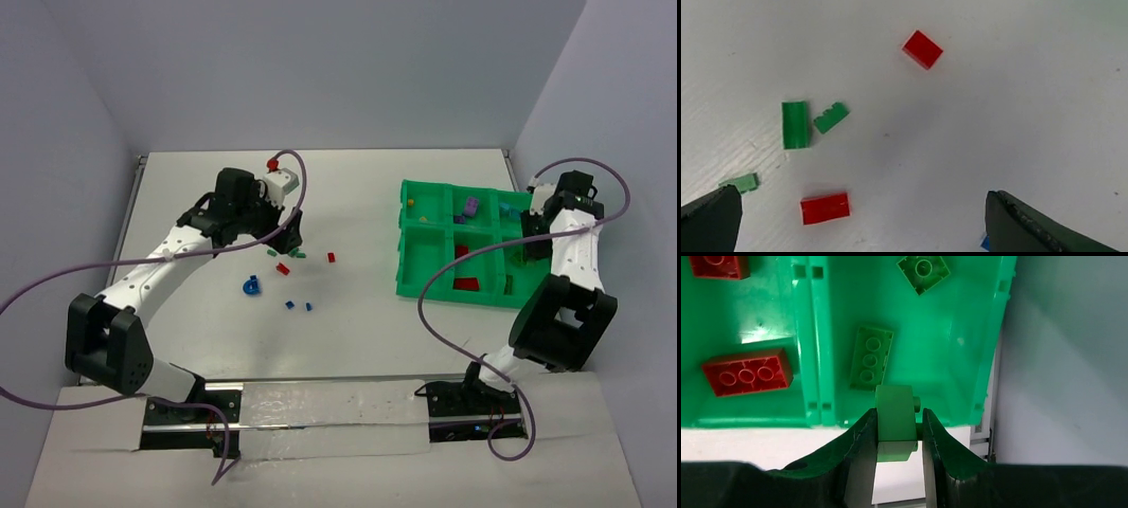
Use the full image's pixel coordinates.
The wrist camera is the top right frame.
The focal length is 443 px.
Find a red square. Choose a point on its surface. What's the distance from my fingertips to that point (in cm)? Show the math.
Where the fingertips would meet: pixel (862, 196), depth ≈ 14.9 cm
Red square: pixel (921, 49), depth ≈ 30.7 cm
Forward = object depth − fingertip depth = 30.7 − 14.9 = 15.8 cm
Right of the fingertips ≈ 3.5 cm
Down from the fingertips ≈ -8.3 cm
Distance = √(forward² + right² + down²) = √(15.8² + 3.5² + (-8.3)²) = 18.2 cm
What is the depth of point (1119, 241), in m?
0.334
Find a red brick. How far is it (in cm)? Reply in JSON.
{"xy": [825, 207], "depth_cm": 29.8}
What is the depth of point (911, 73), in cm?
31.6
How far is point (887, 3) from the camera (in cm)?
31.4
